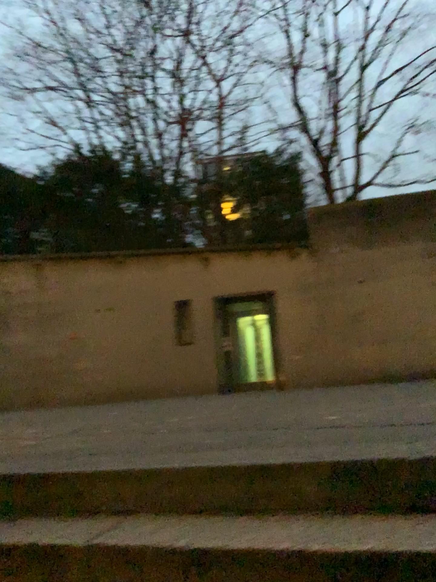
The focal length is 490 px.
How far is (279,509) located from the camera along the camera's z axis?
161 cm

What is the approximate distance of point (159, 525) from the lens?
1.55 meters

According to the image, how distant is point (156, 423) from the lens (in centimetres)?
409

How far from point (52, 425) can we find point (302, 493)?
3.38 metres

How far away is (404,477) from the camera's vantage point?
1553 mm

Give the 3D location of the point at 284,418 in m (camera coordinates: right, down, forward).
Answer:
(0.55, 1.10, 4.00)

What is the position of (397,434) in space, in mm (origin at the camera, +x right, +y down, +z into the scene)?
(652, 540, 1756)

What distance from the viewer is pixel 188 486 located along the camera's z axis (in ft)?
5.74

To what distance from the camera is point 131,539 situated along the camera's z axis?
1510mm

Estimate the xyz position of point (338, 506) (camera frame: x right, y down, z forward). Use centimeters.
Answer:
(39, 71, 155)

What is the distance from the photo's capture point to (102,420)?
453cm

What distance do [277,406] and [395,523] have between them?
3015 millimetres

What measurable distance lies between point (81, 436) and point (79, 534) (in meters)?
2.47

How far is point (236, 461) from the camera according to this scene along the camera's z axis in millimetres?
1759

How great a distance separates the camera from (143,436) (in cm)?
349
